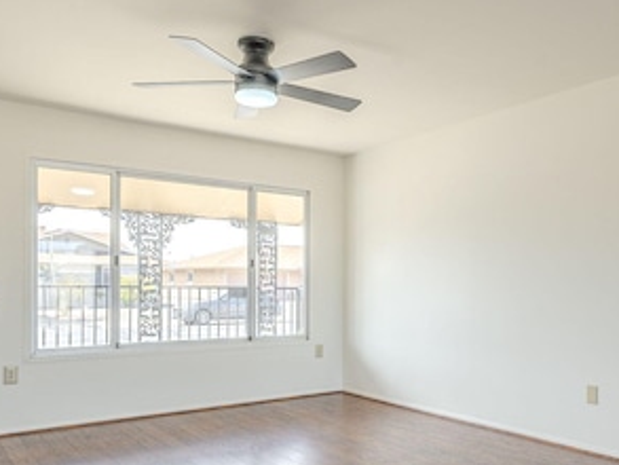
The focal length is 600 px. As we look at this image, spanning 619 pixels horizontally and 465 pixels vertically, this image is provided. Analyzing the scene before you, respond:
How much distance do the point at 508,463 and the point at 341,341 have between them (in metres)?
2.83

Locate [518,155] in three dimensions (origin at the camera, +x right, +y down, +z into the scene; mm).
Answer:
(1608, -582, 4453)

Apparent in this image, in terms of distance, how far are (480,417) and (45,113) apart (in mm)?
4103

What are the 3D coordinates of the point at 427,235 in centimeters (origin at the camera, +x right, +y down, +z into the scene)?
(108, 4, 528)

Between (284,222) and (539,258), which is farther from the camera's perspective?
(284,222)

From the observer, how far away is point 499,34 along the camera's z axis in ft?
10.8

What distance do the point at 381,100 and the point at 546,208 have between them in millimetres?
1438

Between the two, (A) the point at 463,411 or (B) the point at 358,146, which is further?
(B) the point at 358,146

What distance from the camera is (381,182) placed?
587 centimetres

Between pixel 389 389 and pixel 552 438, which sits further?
pixel 389 389

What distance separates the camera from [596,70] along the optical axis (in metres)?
3.73

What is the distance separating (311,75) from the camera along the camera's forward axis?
3.22 meters

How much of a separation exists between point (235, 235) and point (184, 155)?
0.85m

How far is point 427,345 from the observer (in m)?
5.18

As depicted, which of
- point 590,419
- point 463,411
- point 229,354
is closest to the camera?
point 590,419

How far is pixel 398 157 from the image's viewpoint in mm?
5666

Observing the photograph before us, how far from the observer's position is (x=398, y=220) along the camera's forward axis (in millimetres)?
5637

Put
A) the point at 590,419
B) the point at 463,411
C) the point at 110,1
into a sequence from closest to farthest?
the point at 110,1 → the point at 590,419 → the point at 463,411

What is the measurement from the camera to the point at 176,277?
215 inches

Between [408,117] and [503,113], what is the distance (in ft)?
2.48

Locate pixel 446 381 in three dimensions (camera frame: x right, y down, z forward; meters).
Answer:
(1.19, 1.28, 4.94)

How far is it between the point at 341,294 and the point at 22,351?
291cm

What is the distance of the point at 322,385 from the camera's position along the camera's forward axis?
6.06m
